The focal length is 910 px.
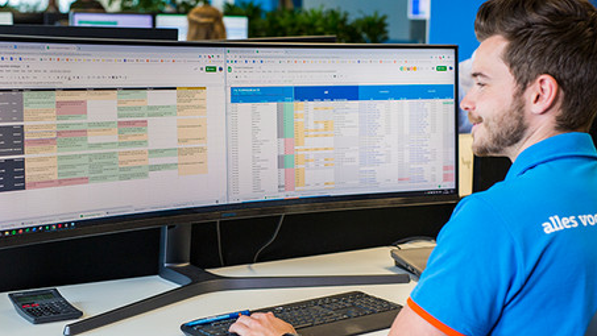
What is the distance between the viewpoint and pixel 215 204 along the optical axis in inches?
71.0

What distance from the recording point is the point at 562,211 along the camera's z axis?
1214 millimetres

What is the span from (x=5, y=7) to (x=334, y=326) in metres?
6.86

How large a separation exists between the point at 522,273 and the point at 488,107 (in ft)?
0.94

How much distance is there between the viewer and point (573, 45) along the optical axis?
1.31 m

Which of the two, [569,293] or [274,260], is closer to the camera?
[569,293]

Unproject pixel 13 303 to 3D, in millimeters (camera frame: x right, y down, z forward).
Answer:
(-522, 249, 1673)

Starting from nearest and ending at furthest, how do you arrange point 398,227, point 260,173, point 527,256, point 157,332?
point 527,256
point 157,332
point 260,173
point 398,227

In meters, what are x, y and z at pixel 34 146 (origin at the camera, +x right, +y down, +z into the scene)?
(-0.45, -0.04, 1.56)

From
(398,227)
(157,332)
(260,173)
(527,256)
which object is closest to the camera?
(527,256)

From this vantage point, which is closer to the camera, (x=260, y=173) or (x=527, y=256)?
(x=527, y=256)

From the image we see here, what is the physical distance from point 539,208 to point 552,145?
134 mm

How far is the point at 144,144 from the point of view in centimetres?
169

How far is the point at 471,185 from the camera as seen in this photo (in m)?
2.28

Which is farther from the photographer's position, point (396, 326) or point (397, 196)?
point (397, 196)

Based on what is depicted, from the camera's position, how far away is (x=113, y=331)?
1564mm

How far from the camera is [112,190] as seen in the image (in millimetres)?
1665

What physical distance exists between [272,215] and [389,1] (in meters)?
7.43

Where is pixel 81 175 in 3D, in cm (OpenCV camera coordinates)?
(-39, 1, 162)

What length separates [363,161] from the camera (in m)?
1.93

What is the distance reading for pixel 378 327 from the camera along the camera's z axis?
1597mm

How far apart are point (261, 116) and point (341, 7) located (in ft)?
26.0

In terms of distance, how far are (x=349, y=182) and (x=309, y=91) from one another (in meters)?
0.22
